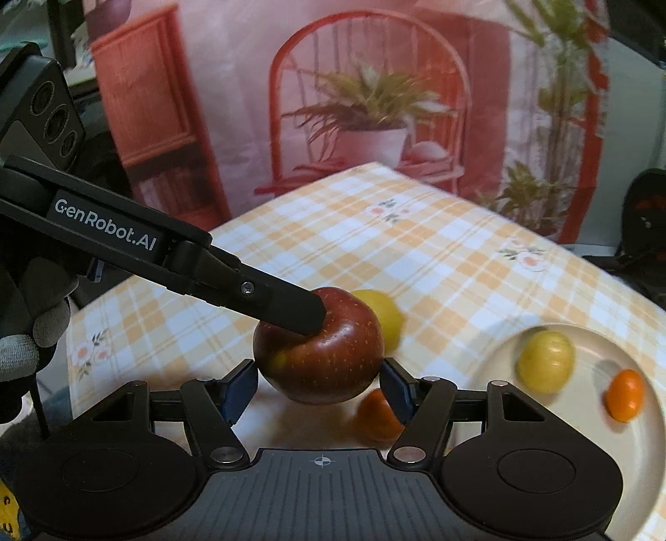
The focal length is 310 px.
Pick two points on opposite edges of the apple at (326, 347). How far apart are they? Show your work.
True span ≈ 5.5 cm
Endpoints: (269, 382), (376, 318)
Span in the image = √((376 - 269)² + (382 - 318)²) = 125 px
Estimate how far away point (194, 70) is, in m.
0.43
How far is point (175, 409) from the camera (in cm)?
8.2
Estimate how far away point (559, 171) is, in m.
0.59
